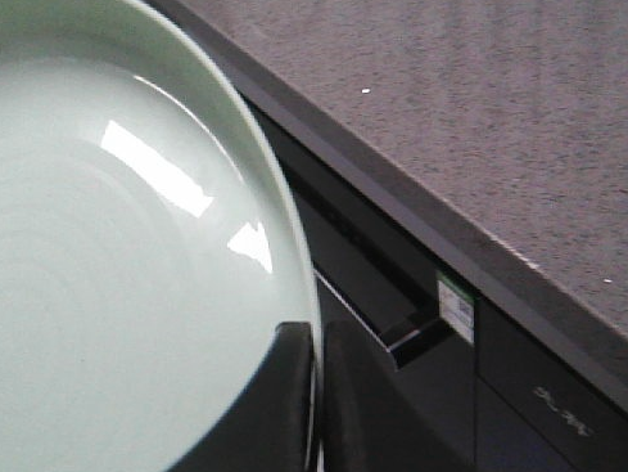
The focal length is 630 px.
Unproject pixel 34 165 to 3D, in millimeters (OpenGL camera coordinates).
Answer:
(-75, 19, -171)

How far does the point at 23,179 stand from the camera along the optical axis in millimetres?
172

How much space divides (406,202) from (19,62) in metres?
0.363

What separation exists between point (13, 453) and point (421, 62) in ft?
1.656

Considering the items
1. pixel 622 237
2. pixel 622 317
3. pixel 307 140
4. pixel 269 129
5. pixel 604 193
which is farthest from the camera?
pixel 269 129

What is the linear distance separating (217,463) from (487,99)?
489mm

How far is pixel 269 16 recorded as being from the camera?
0.724 meters

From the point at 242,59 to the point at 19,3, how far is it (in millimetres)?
553

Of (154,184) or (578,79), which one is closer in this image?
(154,184)

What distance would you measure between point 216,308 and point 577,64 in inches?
18.31

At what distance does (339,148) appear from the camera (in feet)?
1.883

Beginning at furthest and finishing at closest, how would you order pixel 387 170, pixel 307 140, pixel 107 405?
pixel 307 140 → pixel 387 170 → pixel 107 405

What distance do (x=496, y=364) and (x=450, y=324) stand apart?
55mm

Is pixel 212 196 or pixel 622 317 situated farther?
pixel 622 317

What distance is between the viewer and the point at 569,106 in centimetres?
48.4

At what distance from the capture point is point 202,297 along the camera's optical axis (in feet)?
0.515

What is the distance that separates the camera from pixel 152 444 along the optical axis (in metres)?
0.154

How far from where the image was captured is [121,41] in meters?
0.162

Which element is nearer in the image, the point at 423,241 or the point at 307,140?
the point at 423,241

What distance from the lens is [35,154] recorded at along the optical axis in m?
0.172

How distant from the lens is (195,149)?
0.163 metres

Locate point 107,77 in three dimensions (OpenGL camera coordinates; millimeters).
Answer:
(-55, 42, -169)

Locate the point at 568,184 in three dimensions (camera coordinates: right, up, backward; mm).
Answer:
(171, 35, -426)
